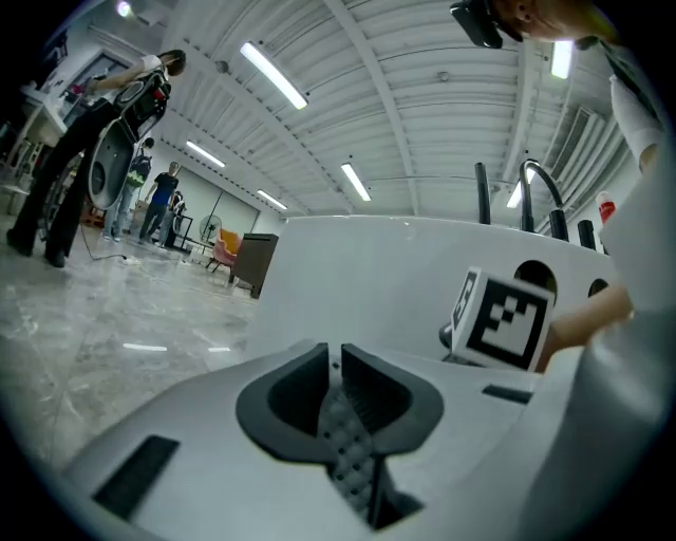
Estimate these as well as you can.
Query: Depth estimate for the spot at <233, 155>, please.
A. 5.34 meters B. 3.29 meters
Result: B
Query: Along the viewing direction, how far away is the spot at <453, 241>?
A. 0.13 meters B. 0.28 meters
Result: B
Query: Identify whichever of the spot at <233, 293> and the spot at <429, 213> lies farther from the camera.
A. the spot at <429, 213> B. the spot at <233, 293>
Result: A
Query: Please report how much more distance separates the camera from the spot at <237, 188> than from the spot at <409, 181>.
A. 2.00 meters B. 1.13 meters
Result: A
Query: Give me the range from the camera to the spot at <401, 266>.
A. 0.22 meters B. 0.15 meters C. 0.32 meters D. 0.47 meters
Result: C
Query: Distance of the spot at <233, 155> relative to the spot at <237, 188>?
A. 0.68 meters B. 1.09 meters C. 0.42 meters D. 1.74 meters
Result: D
